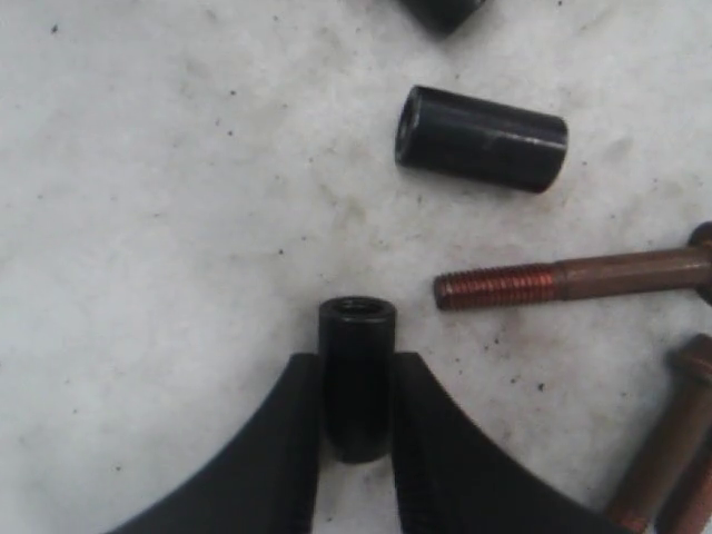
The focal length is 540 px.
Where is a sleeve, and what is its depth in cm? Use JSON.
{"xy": [357, 328], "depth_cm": 11.2}
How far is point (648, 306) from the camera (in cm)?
13.8
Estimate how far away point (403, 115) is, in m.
0.122
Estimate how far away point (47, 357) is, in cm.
12.6
